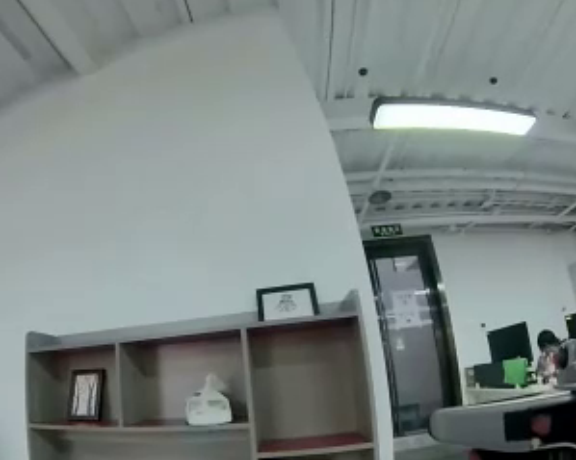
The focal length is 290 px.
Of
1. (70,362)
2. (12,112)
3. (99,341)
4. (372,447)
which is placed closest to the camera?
(372,447)

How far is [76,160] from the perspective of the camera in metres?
1.008

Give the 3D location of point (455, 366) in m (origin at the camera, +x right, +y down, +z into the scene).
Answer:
(1.934, 1.357, 2.916)

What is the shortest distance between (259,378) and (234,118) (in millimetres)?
870

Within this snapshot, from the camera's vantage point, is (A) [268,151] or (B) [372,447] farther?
(A) [268,151]

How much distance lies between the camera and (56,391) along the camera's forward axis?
0.575 meters

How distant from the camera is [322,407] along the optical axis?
24.29 inches

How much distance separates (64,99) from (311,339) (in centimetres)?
159.7

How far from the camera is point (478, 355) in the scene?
3.000 meters

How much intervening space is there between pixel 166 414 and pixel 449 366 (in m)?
3.313

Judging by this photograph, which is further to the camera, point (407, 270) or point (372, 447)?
point (407, 270)

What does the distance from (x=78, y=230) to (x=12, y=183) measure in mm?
568

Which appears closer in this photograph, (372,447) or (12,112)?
(372,447)

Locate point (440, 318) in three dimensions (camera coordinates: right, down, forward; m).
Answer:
(1.761, 0.895, 3.176)

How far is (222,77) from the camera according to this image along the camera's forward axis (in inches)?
46.12

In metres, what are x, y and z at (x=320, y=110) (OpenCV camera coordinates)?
(0.121, -0.417, 1.069)

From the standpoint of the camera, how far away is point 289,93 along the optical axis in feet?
3.653

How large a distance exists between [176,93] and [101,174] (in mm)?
450

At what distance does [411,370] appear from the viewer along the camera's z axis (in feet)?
9.506

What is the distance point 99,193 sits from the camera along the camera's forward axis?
92.3cm

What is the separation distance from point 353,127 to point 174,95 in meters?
1.329

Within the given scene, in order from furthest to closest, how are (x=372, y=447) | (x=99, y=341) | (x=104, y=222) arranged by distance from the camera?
(x=104, y=222) → (x=99, y=341) → (x=372, y=447)

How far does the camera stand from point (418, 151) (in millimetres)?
2575
